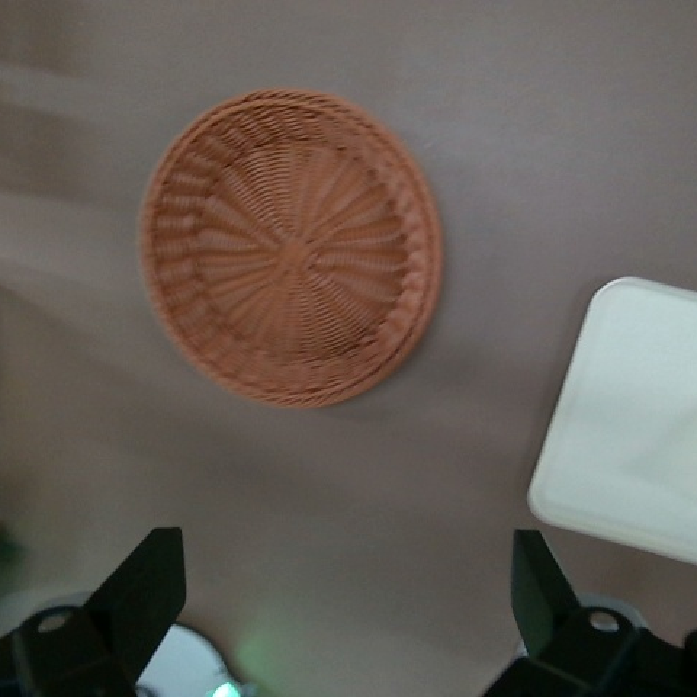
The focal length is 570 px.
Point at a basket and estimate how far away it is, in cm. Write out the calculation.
Pixel: (291, 247)
Endpoints: (180, 136), (404, 359)
Span in the image = √((404 - 180)² + (359 - 136)²) = 316 px
Physical span ≈ 29.0 cm
Depth = focal length × physical span / span in the image = 570 × 29.0 / 316 = 52.3 cm
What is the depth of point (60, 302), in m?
0.629
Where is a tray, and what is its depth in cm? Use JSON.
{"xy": [667, 421], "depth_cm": 56.5}
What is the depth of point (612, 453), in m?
0.579
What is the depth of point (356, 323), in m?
0.570
